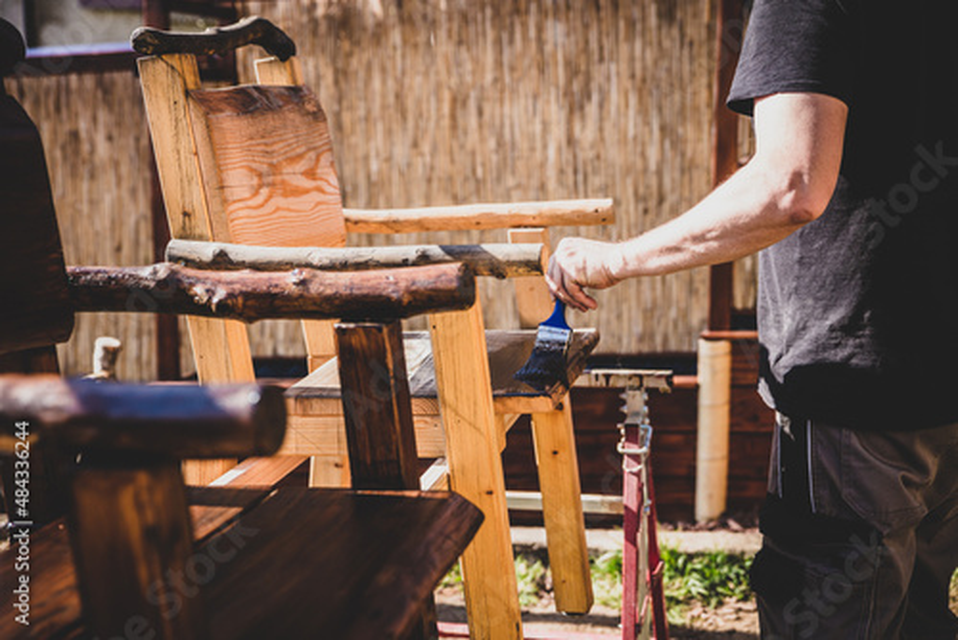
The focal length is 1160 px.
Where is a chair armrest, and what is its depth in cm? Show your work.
Pixel: (274, 294)
Opposite edges: (71, 290), (474, 294)
Size in pixels = sqrt((474 - 71)**2 + (294 - 290)**2) = 403 px
Actual size ~ 50.5 cm
Depth = focal length * actual size / size in pixels = 1160 * 50.5 / 403 = 145.4 cm
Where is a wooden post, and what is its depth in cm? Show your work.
Pixel: (556, 458)
Opposite edges: (525, 228), (575, 612)
Size in pixels = sqrt((575 - 525)**2 + (612 - 228)**2) = 387 px
Actual size ~ 74.2 cm
Depth = focal length * actual size / size in pixels = 1160 * 74.2 / 387 = 222.4 cm
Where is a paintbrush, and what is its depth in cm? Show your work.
Pixel: (548, 353)
Opposite edges: (537, 388), (564, 303)
Size in pixels = sqrt((564 - 537)**2 + (388 - 303)**2) = 89 px
Actual size ~ 14.5 cm
Depth = focal length * actual size / size in pixels = 1160 * 14.5 / 89 = 189.0 cm
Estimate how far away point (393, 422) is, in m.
1.44
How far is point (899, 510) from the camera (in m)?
1.59
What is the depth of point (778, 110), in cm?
149.9
